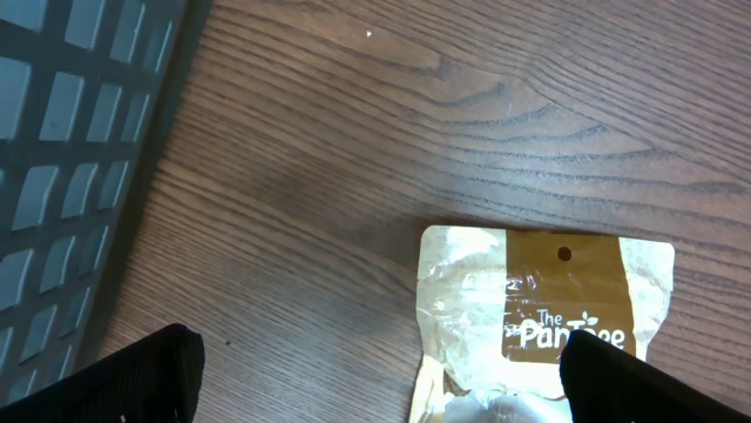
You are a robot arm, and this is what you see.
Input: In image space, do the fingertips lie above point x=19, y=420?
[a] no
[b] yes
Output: [b] yes
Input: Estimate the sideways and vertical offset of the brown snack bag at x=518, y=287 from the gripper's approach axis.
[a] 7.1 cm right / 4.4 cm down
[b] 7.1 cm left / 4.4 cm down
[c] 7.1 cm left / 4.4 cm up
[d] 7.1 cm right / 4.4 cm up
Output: [a] 7.1 cm right / 4.4 cm down
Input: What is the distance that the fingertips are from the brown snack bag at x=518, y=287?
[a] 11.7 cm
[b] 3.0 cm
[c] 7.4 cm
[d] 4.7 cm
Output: [a] 11.7 cm
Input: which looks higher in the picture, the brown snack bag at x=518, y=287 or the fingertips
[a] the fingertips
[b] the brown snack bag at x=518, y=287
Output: [b] the brown snack bag at x=518, y=287
